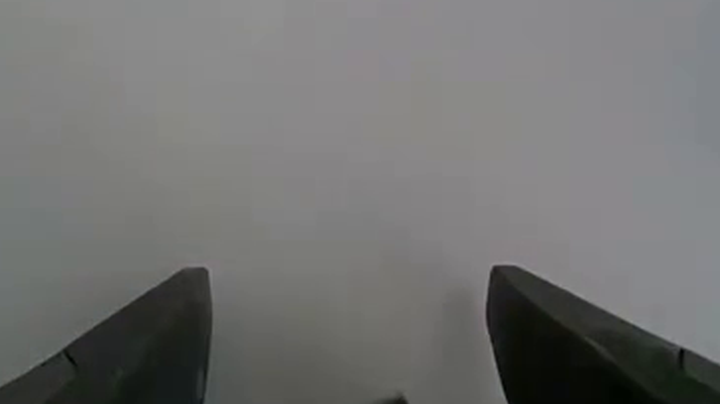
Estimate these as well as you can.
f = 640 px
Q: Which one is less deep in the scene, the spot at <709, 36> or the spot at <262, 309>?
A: The spot at <262, 309>
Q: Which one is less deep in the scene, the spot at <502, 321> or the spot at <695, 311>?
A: The spot at <502, 321>
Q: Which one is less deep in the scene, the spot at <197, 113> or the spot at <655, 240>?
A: The spot at <197, 113>
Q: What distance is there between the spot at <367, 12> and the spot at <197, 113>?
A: 1.5 inches
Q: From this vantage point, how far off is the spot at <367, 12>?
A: 4.9 inches
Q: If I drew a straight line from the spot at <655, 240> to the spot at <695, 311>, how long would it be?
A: 0.6 inches
